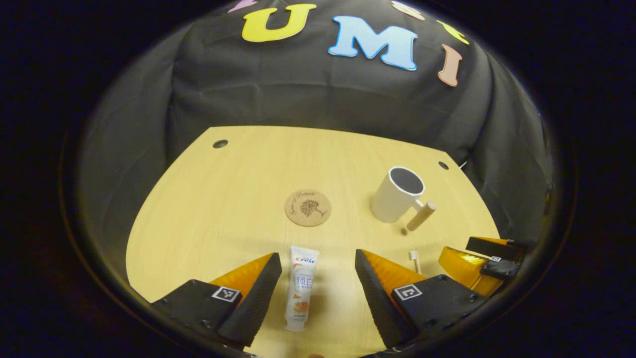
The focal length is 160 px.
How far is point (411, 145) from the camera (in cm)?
64.7
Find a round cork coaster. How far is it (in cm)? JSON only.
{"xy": [308, 205], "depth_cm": 33.1}
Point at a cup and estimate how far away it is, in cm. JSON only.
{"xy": [400, 190], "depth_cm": 24.9}
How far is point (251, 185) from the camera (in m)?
0.365
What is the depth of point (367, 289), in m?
0.089
